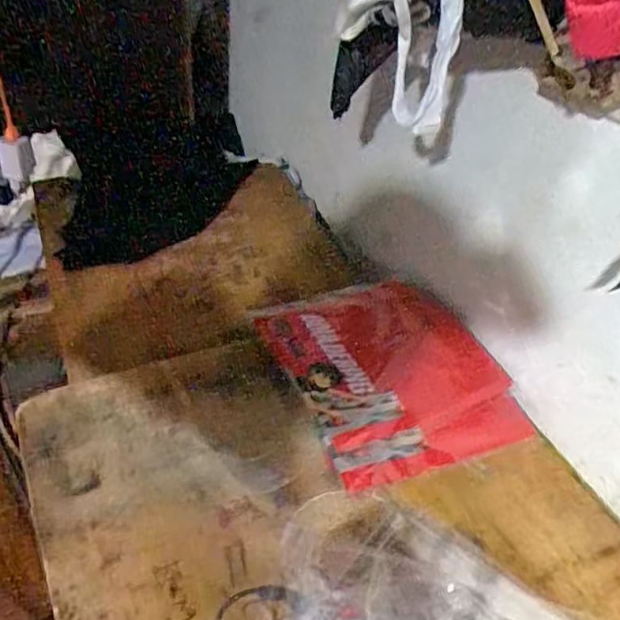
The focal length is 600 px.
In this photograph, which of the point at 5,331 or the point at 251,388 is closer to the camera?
the point at 251,388

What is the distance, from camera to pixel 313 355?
784 mm

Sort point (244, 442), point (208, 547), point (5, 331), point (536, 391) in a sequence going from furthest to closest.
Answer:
point (5, 331) > point (536, 391) > point (244, 442) > point (208, 547)

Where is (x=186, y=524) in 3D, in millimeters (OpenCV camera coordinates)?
(-132, 228, 633)

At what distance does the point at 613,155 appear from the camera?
2.015ft

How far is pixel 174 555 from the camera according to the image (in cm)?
60.6

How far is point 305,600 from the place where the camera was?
0.59 meters

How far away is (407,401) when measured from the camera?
2.474ft

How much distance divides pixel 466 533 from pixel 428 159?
1.714ft

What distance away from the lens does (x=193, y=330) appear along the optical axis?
901mm

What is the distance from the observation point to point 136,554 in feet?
1.97

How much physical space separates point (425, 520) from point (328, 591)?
5.60 inches

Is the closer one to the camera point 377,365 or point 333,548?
point 333,548

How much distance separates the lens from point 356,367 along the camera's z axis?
78.5 centimetres

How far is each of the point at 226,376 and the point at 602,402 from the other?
1.507 feet

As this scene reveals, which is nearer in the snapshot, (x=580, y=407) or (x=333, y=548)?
(x=333, y=548)

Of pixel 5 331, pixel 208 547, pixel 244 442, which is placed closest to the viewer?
pixel 208 547

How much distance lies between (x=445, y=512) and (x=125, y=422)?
1.273 feet

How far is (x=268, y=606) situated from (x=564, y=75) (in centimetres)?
59.1

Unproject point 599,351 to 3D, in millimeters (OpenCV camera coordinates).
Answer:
(336, 49, 693)

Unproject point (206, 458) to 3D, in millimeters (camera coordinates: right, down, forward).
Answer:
(-120, 172, 690)

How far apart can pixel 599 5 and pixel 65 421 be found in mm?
655

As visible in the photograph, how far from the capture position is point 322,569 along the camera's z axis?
24.28 inches
